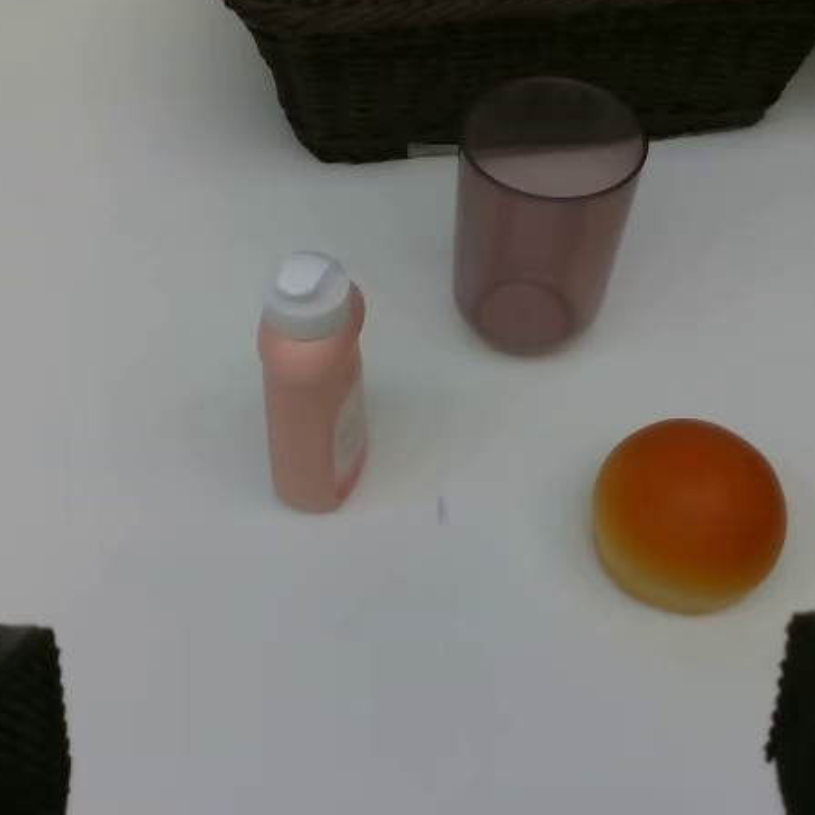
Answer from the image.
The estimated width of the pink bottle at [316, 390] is 3.5 centimetres.
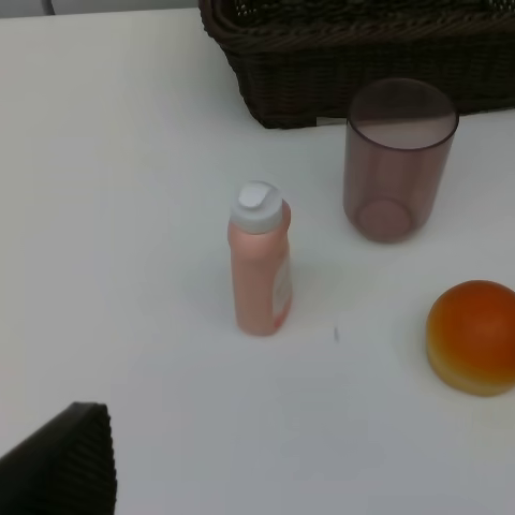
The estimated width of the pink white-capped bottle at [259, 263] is 3.3 centimetres.
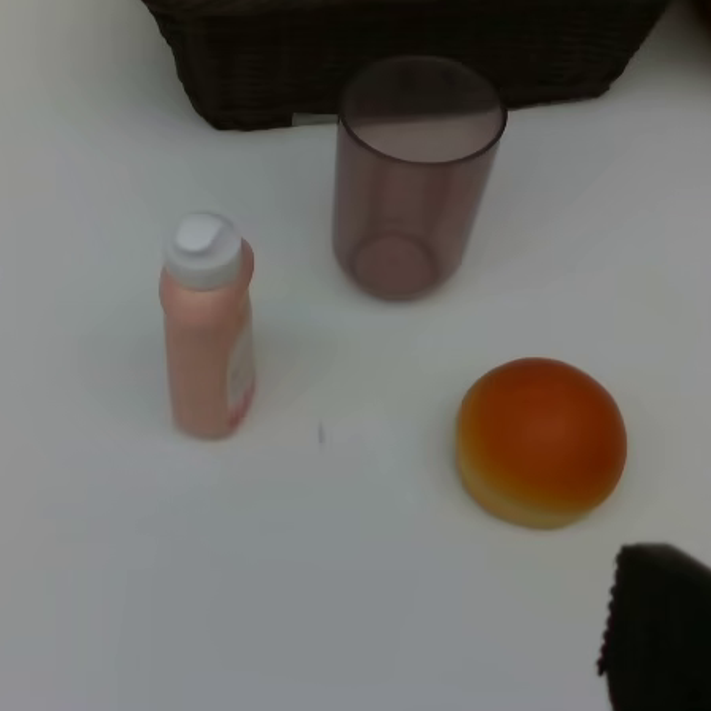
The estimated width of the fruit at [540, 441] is 6.5 centimetres.
